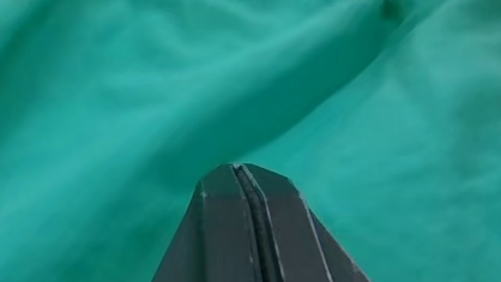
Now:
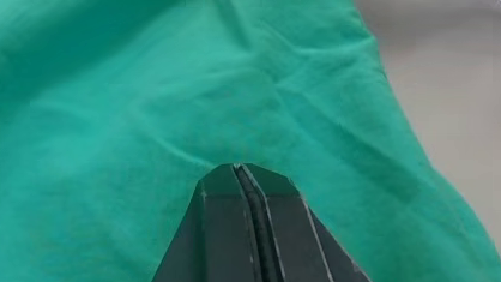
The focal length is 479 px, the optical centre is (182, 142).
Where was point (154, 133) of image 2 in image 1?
hidden
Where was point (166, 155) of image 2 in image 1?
hidden
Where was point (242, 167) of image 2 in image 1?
on the gripper
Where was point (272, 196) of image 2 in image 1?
on the gripper
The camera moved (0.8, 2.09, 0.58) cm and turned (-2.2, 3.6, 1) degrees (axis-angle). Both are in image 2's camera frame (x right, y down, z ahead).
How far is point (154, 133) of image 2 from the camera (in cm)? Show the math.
Match in image 1: hidden, so can't triangulate
Estimated depth: about 11.5 cm
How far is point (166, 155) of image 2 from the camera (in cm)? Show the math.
Match in image 1: hidden, so can't triangulate
Estimated depth: about 11.1 cm
